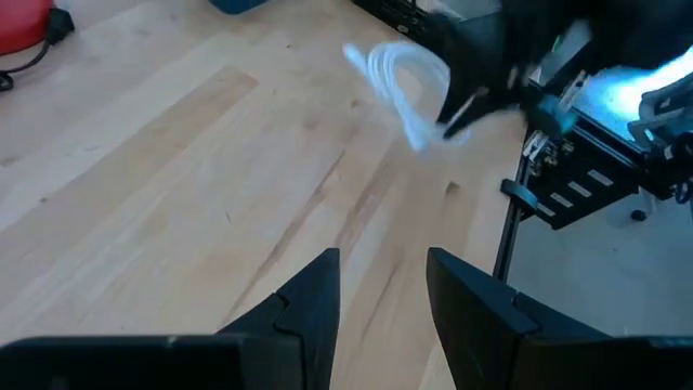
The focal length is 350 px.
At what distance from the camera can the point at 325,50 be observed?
1.739 ft

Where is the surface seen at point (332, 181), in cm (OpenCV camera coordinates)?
(-2.0, -2.0, 41.6)

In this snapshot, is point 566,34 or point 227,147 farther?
point 227,147

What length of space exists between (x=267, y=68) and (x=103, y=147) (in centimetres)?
22.4

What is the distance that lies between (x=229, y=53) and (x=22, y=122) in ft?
0.769

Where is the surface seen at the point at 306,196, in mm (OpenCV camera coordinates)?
(-48, -2, 395)

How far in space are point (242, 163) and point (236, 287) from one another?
13.9 centimetres

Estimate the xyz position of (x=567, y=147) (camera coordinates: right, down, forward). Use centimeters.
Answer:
(40.2, -9.3, 64.0)

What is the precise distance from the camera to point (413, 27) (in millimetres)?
614

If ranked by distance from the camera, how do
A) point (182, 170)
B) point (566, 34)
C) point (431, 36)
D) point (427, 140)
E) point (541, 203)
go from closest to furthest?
point (566, 34) < point (182, 170) < point (427, 140) < point (431, 36) < point (541, 203)

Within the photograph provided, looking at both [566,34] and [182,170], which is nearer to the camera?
[566,34]

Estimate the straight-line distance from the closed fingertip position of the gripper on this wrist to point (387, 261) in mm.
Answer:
284

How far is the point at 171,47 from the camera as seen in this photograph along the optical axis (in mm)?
437

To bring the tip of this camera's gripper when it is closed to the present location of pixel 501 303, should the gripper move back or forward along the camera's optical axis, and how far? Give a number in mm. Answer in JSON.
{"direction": "back", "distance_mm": 40}

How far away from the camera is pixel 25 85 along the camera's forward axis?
0.352 m

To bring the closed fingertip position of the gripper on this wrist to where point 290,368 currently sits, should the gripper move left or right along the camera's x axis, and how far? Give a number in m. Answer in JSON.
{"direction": "left", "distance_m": 0.019}

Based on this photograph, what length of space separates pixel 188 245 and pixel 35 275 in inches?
4.49

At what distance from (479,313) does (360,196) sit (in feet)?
1.142

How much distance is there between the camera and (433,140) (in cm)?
51.0

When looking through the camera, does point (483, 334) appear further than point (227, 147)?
No

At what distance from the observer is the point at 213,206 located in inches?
13.93

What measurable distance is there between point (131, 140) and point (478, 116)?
0.360 metres

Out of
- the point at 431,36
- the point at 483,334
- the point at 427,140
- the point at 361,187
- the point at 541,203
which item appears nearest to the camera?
the point at 483,334

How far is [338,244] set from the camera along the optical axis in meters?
0.378

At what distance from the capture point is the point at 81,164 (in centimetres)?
33.2

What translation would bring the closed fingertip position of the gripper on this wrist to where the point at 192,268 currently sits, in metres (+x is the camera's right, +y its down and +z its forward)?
(-0.154, 0.044, 0.209)

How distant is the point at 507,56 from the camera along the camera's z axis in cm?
29.7
